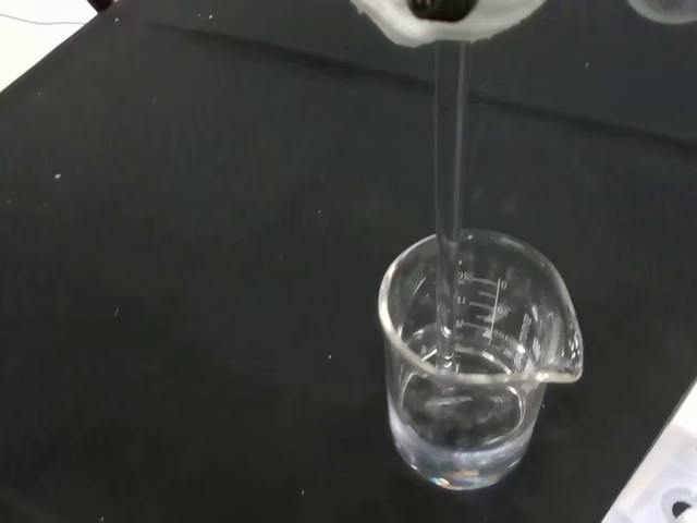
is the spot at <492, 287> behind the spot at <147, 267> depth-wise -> No
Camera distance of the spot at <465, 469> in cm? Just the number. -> 27.6
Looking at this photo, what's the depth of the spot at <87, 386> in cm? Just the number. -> 33.9
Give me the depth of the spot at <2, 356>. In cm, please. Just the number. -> 35.4
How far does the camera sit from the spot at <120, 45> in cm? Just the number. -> 53.4
